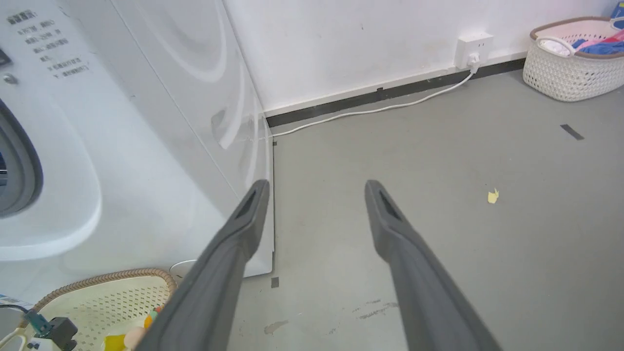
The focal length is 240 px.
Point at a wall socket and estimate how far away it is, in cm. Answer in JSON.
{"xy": [473, 44], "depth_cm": 70.7}
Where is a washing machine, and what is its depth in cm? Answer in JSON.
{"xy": [137, 143], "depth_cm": 22.3}
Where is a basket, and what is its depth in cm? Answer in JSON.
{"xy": [573, 77], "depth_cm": 60.8}
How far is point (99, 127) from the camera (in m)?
0.21
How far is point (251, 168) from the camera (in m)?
0.49
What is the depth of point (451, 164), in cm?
59.6
